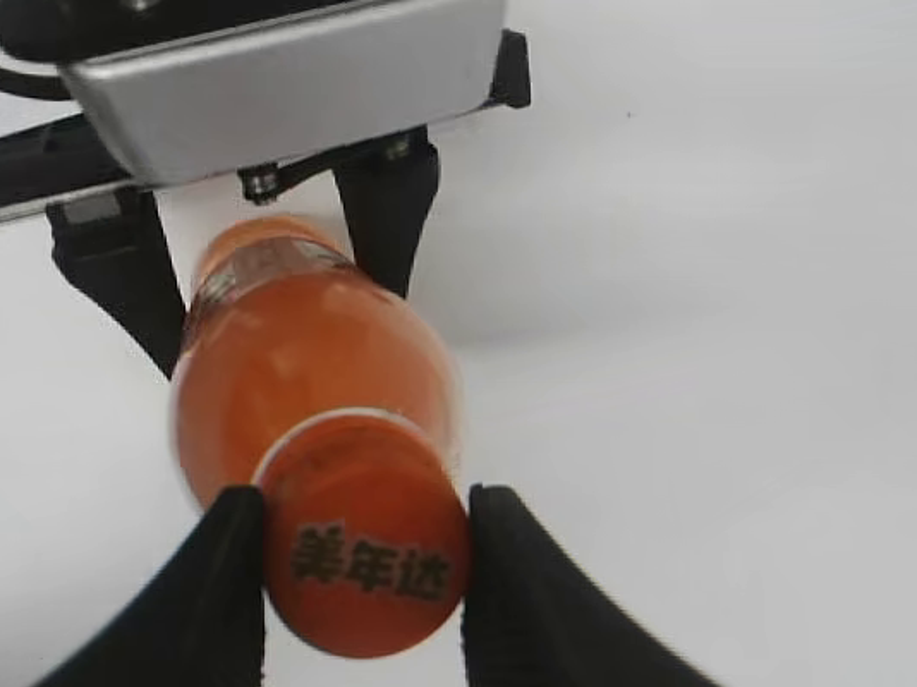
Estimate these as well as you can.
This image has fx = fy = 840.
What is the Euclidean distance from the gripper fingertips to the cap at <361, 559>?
Approximately 1.5 cm.

